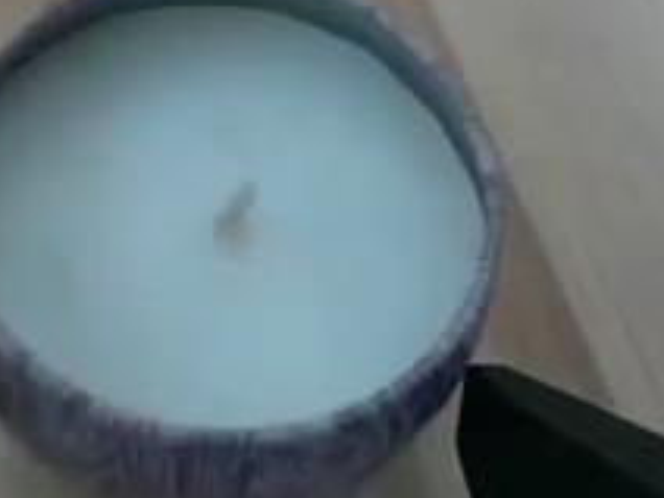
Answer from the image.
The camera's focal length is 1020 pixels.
1. Estimate the distance that separates the spot at (x=314, y=148) and the spot at (x=95, y=54). (in centimetres) Answer in JSON.
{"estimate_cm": 2.6}
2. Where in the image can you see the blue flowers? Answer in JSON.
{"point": null}
3. Any candle in view? Answer in JSON.
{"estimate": true}
4. Need the closer of the spot at (x=164, y=249) and the spot at (x=555, y=170) to the camera. Answer in JSON.
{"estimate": "spot at (x=164, y=249)"}
